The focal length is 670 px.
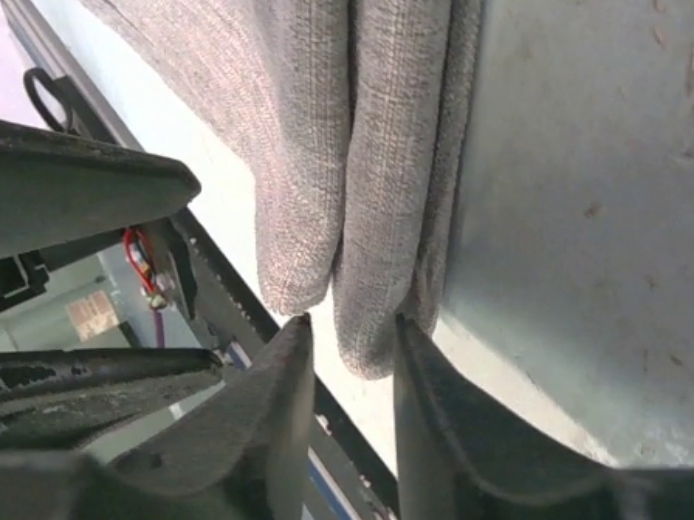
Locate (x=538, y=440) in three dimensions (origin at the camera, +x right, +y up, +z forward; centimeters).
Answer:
(2.3, -2.2, 8.1)

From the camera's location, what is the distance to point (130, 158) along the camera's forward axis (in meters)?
0.14

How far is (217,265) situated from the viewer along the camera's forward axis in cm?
33.3

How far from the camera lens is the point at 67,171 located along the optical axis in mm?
137

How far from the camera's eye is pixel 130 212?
0.16 m

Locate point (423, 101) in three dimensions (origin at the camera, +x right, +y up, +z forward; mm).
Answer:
(12, 26, 108)

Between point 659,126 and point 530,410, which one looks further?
point 530,410

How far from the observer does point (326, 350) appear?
0.795 feet

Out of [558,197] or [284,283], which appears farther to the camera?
[284,283]

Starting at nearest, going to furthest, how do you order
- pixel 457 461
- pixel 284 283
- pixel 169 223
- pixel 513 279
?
pixel 457 461 < pixel 513 279 < pixel 284 283 < pixel 169 223

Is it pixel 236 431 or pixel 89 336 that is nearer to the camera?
pixel 236 431

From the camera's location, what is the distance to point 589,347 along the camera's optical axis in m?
0.12

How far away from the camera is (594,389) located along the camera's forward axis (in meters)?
0.12

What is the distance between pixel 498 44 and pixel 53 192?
0.10 meters

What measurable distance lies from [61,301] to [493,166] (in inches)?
31.61

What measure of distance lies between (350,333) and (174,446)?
76mm

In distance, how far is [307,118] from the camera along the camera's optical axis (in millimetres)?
125

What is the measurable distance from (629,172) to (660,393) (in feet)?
0.12

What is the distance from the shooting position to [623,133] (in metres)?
0.09

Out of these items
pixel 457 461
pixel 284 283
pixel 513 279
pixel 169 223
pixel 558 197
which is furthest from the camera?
pixel 169 223

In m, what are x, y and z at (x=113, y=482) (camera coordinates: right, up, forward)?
(-0.012, -0.011, 0.034)

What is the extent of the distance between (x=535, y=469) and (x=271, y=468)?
0.091ft

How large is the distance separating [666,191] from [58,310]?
0.84m
